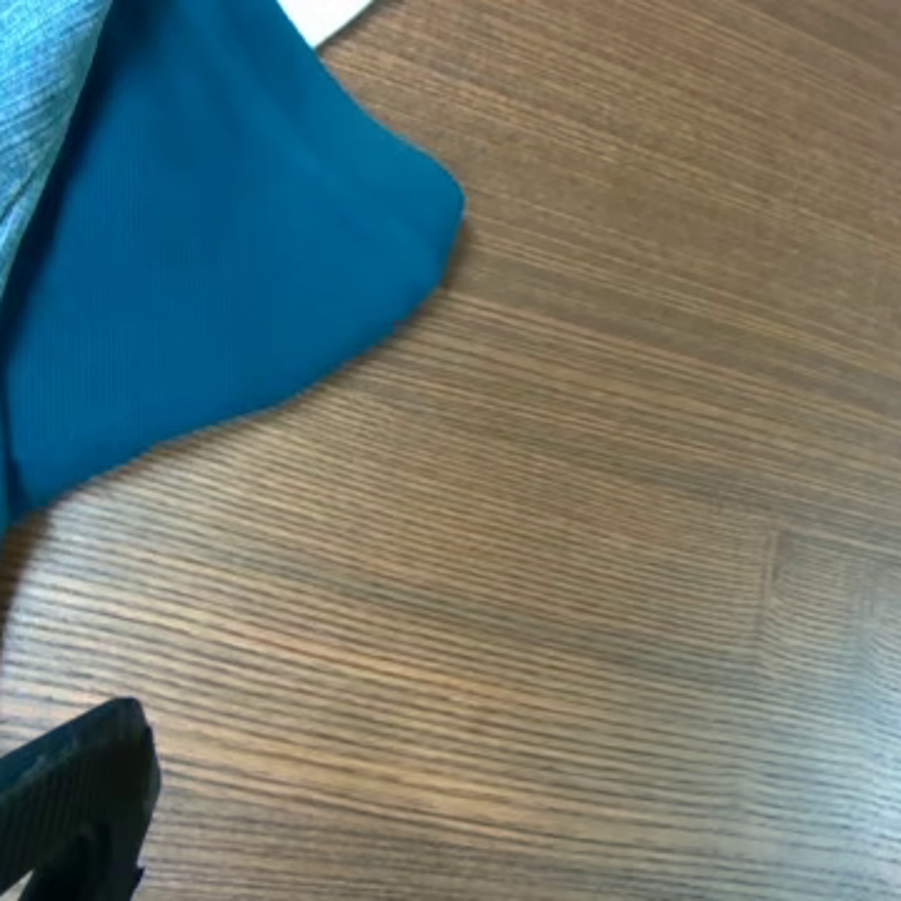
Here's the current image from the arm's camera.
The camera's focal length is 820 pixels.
Question: How far into the scene is the dark blue garment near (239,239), counting from the camera? Give it in cm.
Answer: About 20.1 cm.

Question: Up or down, in the image from the gripper's camera, to point the fingers at the dark blue garment?
Answer: Up.

Question: Sideways distance, fingertips to the dark blue garment? Give it in cm.
Answer: 7.8 cm to the left.

